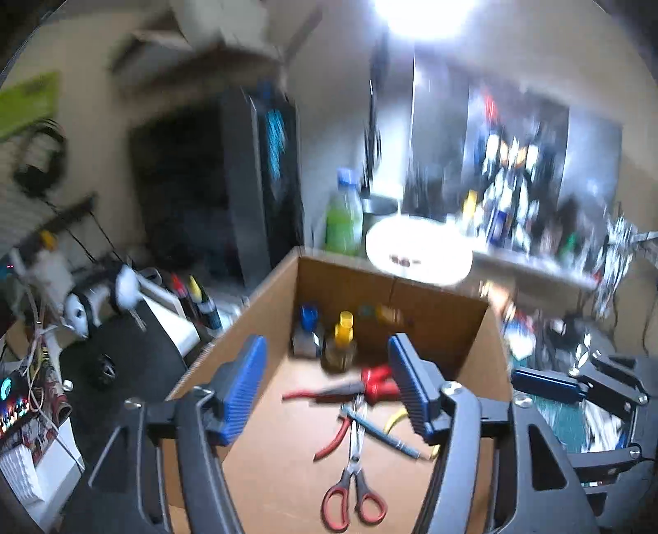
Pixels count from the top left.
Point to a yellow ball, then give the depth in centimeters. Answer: No yellow ball in this image.
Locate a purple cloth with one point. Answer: Not visible.
